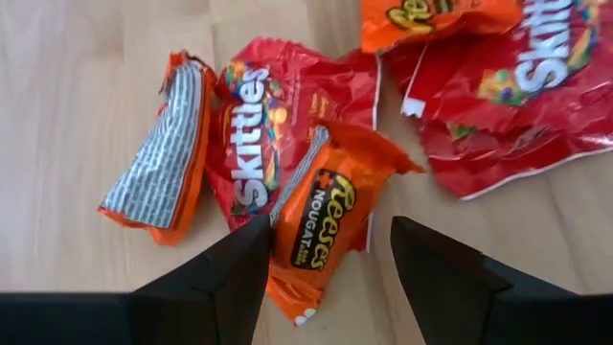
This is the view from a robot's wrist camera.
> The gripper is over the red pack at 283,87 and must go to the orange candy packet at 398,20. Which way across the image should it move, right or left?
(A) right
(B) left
A
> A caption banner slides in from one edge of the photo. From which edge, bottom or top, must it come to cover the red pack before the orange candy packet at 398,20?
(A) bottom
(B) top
A
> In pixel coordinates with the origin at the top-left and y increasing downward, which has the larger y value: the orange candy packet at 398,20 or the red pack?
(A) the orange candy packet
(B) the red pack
B
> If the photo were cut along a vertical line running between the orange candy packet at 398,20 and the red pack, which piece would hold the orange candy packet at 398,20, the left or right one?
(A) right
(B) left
A
